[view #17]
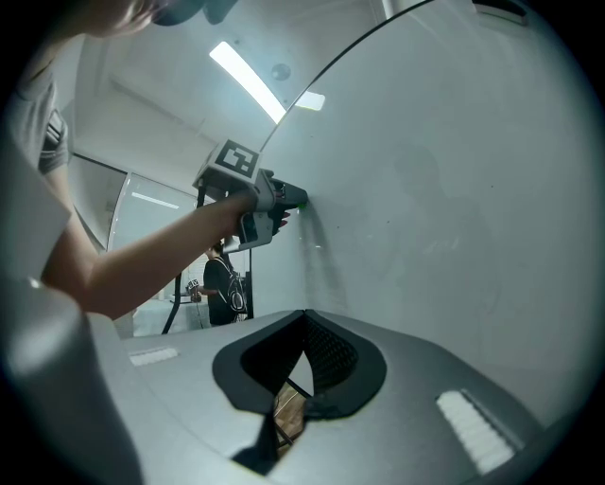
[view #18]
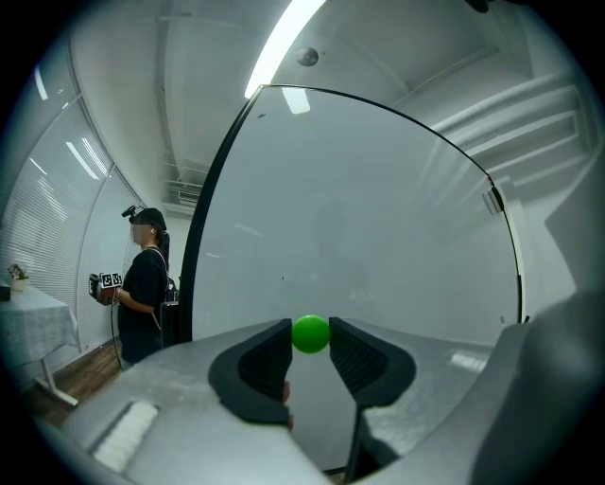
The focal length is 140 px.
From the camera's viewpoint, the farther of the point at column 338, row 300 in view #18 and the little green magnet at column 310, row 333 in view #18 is the point at column 338, row 300 in view #18.
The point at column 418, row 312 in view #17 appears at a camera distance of 127 mm.
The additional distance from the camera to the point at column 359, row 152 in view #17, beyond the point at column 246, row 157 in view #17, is 28 mm.
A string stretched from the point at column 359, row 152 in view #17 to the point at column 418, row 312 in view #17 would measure 243 mm.
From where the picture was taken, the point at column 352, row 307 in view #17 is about 196 mm away.
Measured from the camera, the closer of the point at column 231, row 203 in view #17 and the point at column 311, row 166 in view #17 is the point at column 231, row 203 in view #17.
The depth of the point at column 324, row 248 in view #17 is 254 mm.
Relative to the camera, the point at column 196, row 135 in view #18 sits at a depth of 1739 mm.
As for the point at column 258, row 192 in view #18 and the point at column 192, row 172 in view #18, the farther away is the point at column 192, row 172 in view #18.
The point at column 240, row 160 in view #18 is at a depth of 200 mm.
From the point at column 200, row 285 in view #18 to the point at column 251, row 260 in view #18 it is 74 mm.
